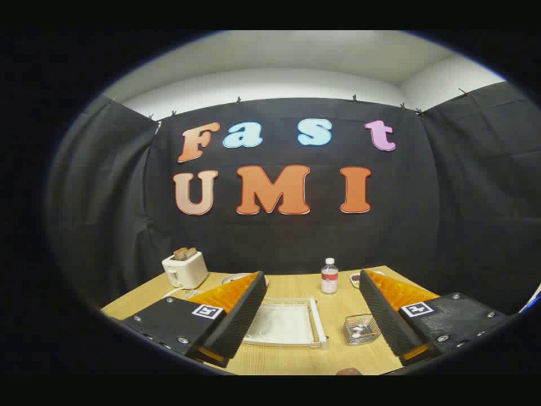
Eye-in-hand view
Question: Depth estimate for the cream toaster, please.
Answer: I'd say 0.620 meters.

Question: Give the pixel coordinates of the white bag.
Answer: I don't see the white bag anywhere in the frame.

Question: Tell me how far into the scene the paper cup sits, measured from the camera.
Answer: I'd need a view that shows the paper cup, and this one doesn't.

